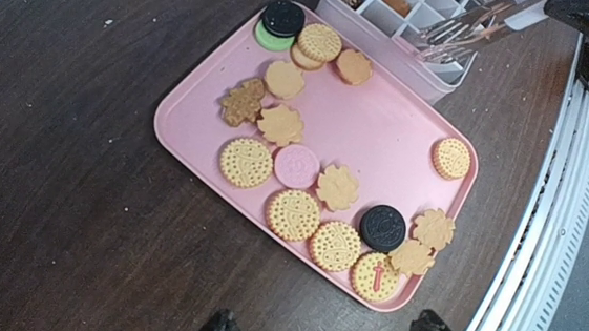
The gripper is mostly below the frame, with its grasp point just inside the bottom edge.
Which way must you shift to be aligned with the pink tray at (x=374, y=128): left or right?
Horizontally, the pink tray at (x=374, y=128) is offset from the gripper to the right.
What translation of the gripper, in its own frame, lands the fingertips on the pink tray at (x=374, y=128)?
In the end effector's own frame, reaching the pink tray at (x=374, y=128) takes a move of 2.0 inches right, 2.0 inches down and 11.2 inches forward.
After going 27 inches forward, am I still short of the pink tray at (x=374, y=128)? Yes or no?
No.
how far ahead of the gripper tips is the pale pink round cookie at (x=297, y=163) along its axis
For the fingertips to be even with the pale pink round cookie at (x=297, y=163), the arm must advance 9.2 inches.
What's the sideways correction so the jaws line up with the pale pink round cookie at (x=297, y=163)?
The left/right displacement of the pale pink round cookie at (x=297, y=163) relative to the tool tip is 1.1 inches left.
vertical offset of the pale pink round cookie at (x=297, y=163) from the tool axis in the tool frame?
In the end effector's frame, the vertical correction needed to align with the pale pink round cookie at (x=297, y=163) is 2.6 inches down.
